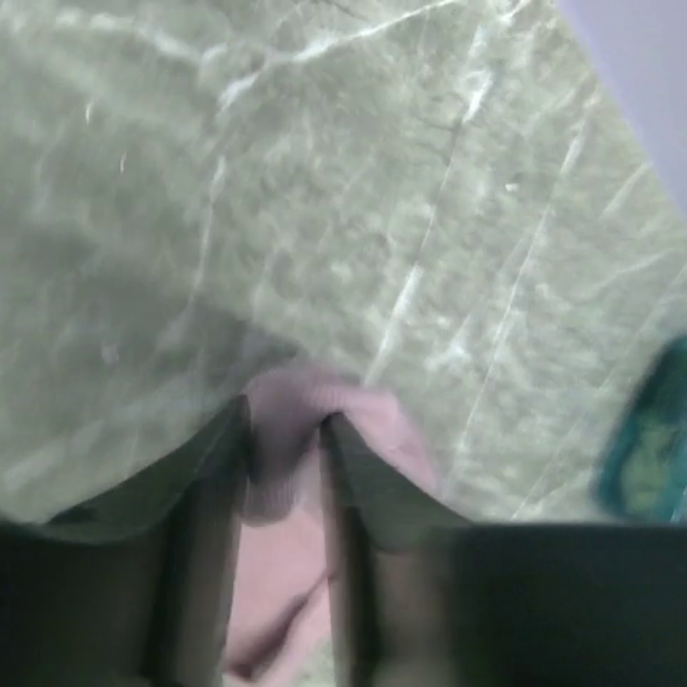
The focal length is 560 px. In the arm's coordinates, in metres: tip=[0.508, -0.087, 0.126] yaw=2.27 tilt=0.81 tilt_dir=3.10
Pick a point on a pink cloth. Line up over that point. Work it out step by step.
Pink cloth: pixel (281, 608)
Going straight down, the gripper lands at: (140, 321)
Offset right in the image ≈ 0.071 m
Offset up in the image ≈ -0.193 m
Image right, in the arm's axes = (cos(yaw), sin(yaw)) = (cos(2.27), sin(2.27)) = (-0.644, 0.765)
Image up, in the arm's axes = (-sin(yaw), cos(yaw)) = (-0.765, -0.644)
Move = offset right × image right + offset up × image up = 0.071 × (-0.644, 0.765) + (-0.193) × (-0.765, -0.644) = (0.102, 0.179) m
Target = tip + move = (0.508, -0.087) + (0.102, 0.179) = (0.610, 0.092) m
Distance to move = √(0.102² + 0.179²) = 0.206 m
Lined up to begin with (within 0.02 m)? 0.206 ≥ 0.02, so no
